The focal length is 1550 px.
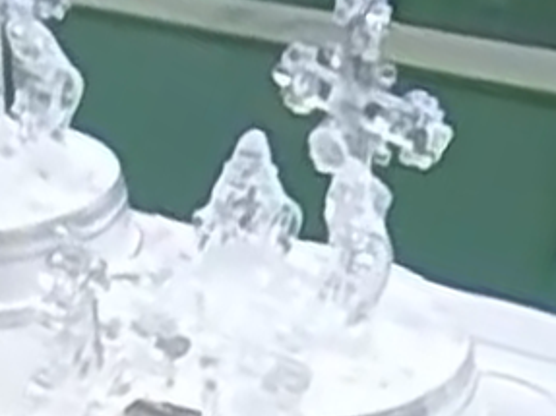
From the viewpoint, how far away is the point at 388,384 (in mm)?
511

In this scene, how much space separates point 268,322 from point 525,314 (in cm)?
15.5

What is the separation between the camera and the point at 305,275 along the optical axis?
55.2 cm

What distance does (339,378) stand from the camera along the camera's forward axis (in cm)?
51.1

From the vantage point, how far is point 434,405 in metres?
0.514

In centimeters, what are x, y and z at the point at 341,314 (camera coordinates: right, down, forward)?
(2.1, 3.5, 52.4)

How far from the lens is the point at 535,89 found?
0.951 meters

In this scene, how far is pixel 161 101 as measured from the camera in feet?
3.313

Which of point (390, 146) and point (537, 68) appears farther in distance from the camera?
point (537, 68)

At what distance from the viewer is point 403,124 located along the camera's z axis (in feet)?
1.710

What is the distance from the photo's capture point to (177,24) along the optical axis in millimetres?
1033

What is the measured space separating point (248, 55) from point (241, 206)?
41.0 centimetres

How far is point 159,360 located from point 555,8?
2.862ft

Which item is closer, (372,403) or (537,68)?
(372,403)

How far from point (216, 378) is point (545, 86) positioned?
597 mm

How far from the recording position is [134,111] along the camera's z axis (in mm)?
1025

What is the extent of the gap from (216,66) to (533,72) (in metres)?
0.198

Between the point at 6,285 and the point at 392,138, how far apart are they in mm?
170

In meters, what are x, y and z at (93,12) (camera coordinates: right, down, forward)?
(-0.126, -0.135, 1.060)

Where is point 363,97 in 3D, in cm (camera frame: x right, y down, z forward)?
(2.9, -3.8, 53.7)
